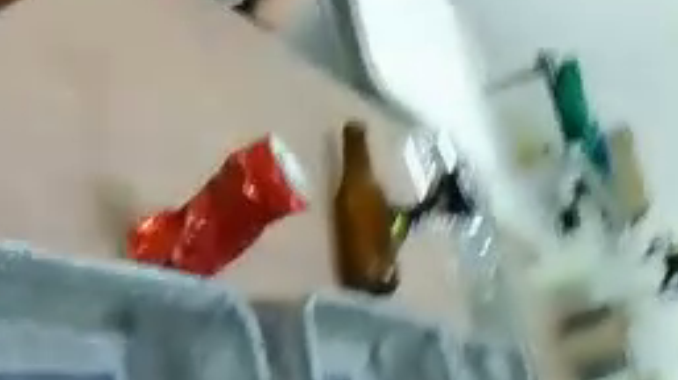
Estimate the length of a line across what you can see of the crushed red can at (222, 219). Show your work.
Physical span ≈ 4.5 cm
Endpoints: (200, 189), (243, 249)
Span in the image = √((243 - 200)² + (249 - 189)²) = 74 px
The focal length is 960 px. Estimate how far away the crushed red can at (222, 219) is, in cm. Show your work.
Distance from the camera = focal length × physical span / span in the image = 960 × 4.5 / 74 = 58.4 cm
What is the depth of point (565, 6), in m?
3.26
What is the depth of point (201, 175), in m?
0.72
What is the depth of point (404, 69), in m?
1.38
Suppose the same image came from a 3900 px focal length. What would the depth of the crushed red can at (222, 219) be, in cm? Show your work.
Distance from the camera = focal length × physical span / span in the image = 3900 × 4.5 / 74 = 237.2 cm
